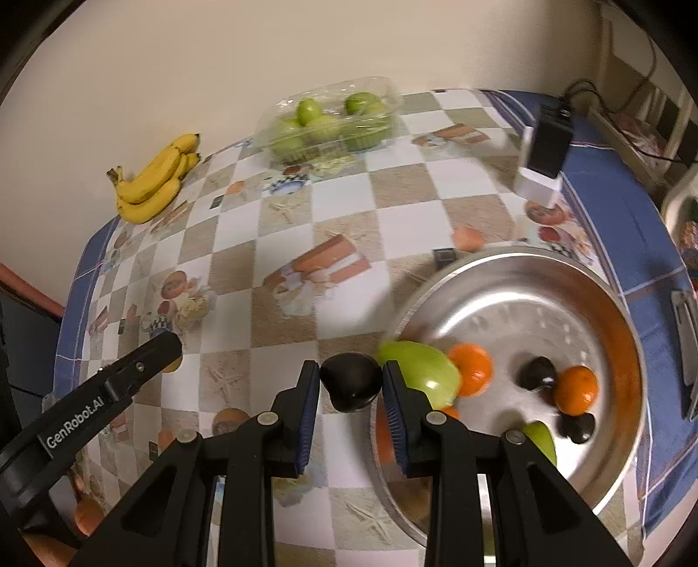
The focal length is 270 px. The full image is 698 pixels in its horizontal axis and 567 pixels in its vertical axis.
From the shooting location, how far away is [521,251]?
16.9 centimetres

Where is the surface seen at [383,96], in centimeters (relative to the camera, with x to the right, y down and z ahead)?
(5.0, -28.7, 29.4)

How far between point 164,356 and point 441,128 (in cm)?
38.3

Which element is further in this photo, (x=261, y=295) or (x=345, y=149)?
(x=345, y=149)

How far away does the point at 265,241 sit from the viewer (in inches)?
10.81

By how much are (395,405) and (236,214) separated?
12.07 inches

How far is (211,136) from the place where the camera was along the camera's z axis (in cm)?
38.0

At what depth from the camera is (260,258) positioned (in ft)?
0.878

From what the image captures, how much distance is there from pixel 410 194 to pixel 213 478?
0.273 meters

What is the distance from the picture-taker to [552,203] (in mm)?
205

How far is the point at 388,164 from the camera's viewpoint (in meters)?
0.277

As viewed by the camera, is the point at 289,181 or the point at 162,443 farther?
the point at 289,181

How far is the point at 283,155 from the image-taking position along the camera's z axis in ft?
0.966

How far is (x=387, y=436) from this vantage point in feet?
0.521

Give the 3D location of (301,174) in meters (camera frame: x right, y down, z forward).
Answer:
(-0.058, -0.157, 0.305)

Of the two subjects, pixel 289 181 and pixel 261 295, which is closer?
pixel 261 295

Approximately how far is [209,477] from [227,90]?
0.496 metres

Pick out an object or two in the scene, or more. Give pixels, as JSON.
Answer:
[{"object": "shiny metal bowl", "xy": [620, 305]}, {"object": "clear plastic box", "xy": [380, 90]}]
